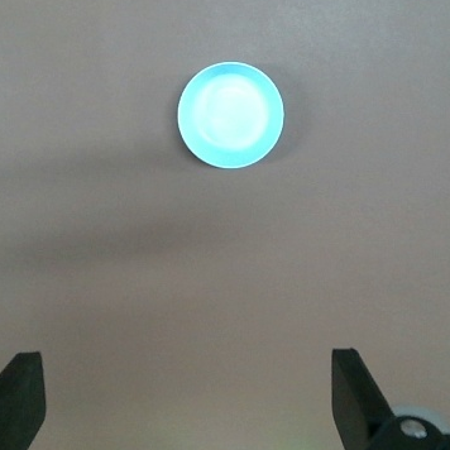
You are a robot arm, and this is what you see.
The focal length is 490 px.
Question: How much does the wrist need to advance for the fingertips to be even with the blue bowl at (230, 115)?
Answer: Around 17.3 inches forward.

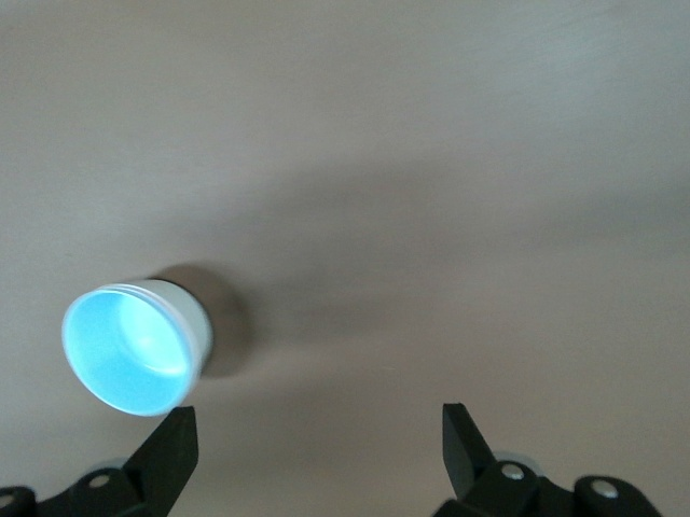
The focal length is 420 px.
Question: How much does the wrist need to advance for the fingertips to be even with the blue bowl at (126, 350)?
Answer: Around 8.8 inches forward.

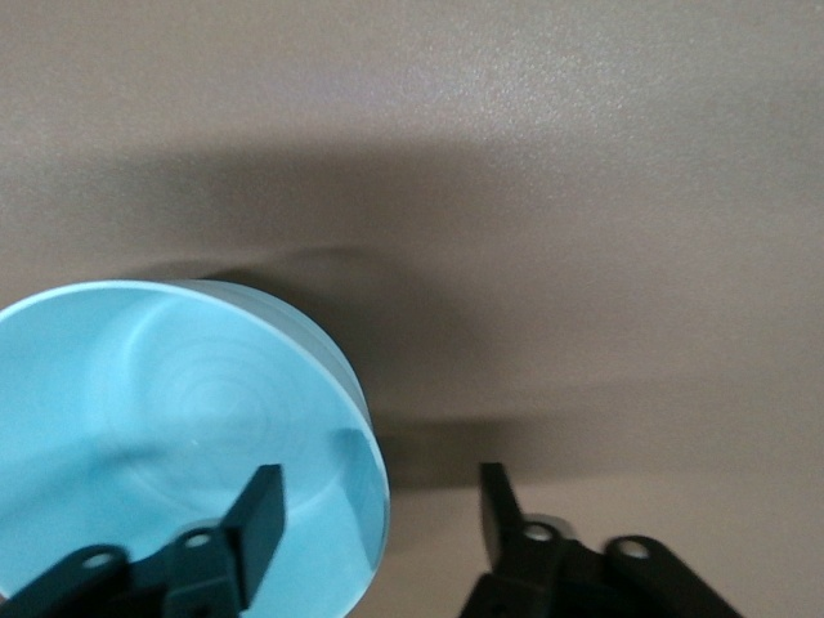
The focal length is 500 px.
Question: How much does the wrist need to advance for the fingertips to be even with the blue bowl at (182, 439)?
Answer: Around 0.6 inches forward.

